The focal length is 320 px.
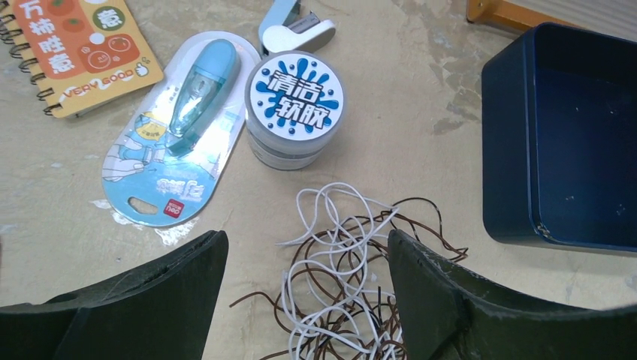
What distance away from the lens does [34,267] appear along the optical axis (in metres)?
0.22

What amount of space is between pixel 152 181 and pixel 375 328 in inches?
8.04

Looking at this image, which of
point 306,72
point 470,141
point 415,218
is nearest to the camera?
point 306,72

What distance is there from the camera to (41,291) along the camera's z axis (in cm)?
21.5

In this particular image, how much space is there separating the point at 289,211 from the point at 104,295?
186 mm

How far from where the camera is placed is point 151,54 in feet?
0.81

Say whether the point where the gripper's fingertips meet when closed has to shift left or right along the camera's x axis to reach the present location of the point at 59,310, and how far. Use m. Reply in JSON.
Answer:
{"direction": "left", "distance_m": 0.038}

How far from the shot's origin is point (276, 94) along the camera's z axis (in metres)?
0.20

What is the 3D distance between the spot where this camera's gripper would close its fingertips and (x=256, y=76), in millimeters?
108

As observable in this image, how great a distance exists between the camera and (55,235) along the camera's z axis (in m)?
0.22

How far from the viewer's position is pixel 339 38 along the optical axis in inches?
11.54

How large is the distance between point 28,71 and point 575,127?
0.48 meters

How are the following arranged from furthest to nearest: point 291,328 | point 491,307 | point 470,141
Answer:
point 470,141, point 291,328, point 491,307

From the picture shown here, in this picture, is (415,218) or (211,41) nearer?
(211,41)

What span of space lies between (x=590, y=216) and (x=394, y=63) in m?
0.24

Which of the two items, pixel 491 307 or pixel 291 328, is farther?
pixel 291 328

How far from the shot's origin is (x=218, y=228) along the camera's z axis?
0.24 m

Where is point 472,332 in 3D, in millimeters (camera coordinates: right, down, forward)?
(31, 31, 67)

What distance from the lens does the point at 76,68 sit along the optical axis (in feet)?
0.77

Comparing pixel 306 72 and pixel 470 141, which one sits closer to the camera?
pixel 306 72

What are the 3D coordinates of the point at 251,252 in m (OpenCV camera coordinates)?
(-0.055, 0.053, 0.245)

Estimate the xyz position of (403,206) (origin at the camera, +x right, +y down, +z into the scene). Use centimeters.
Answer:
(6.9, 2.0, 27.6)

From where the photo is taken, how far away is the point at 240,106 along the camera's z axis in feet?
0.86

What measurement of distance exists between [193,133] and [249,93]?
0.240ft

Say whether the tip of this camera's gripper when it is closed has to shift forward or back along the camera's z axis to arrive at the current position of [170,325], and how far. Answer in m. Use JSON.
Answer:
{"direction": "back", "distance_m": 0.056}

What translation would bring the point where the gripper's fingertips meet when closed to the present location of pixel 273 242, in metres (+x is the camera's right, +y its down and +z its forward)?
(-0.031, 0.021, 0.102)

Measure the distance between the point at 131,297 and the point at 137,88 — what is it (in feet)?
0.71
